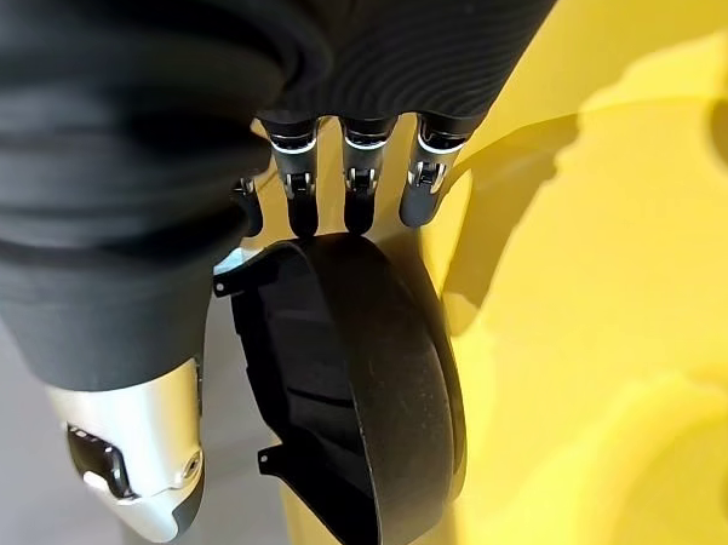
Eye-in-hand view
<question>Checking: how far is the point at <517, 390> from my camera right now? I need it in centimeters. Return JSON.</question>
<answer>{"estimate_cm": 12.9}</answer>
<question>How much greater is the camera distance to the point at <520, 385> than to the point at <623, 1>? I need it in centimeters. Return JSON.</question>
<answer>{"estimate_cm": 4.9}</answer>
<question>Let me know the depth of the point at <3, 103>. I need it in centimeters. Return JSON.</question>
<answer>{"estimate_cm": 3.8}</answer>
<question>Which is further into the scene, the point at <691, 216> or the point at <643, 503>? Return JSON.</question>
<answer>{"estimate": "point at <643, 503>"}</answer>
